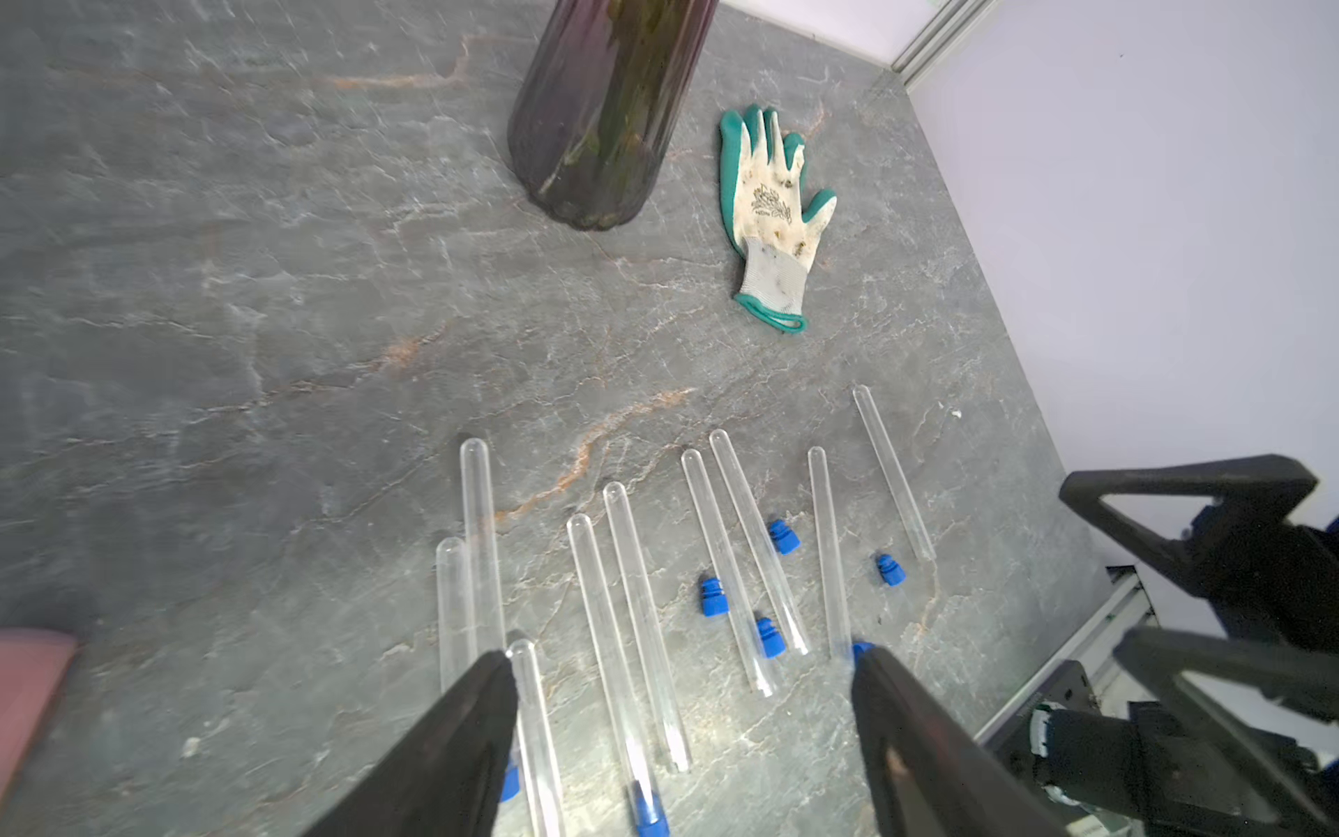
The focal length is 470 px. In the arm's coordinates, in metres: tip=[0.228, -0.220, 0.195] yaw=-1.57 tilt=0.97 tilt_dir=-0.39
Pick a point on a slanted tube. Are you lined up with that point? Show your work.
Slanted tube: at (760, 667)
Going straight down, the gripper lands at: (506, 644)
Error right in the picture ≈ 0.158 m
Error up in the picture ≈ -0.015 m
Picture right, in the arm's axes = (cos(yaw), sin(yaw)) = (cos(-1.57), sin(-1.57)) = (0.001, -1.000)
Picture up, in the arm's axes = (-sin(yaw), cos(yaw)) = (1.000, 0.001)
Move = error right × picture right + error up × picture up = 0.158 × (0.001, -1.000) + (-0.015) × (1.000, 0.001) = (-0.015, -0.158) m
Target = tip + move = (0.228, -0.220) + (-0.015, -0.158) = (0.213, -0.378) m
Distance to move = √((-0.015)² + (-0.158)²) = 0.159 m
Lined up (within 0.02 m)? 0.159 ≥ 0.02, so no
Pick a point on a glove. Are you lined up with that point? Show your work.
Glove: at (774, 234)
Going straight down, the gripper lands at: (506, 644)
Error right in the picture ≈ 0.181 m
Error up in the picture ≈ 0.303 m
Picture right, in the arm's axes = (cos(yaw), sin(yaw)) = (cos(-1.57), sin(-1.57)) = (0.001, -1.000)
Picture up, in the arm's axes = (-sin(yaw), cos(yaw)) = (1.000, 0.001)
Move = error right × picture right + error up × picture up = 0.181 × (0.001, -1.000) + 0.303 × (1.000, 0.001) = (0.303, -0.181) m
Target = tip + move = (0.228, -0.220) + (0.303, -0.181) = (0.531, -0.401) m
Distance to move = √(0.303² + (-0.181)²) = 0.353 m
Lined up (within 0.02 m)? 0.353 ≥ 0.02, so no
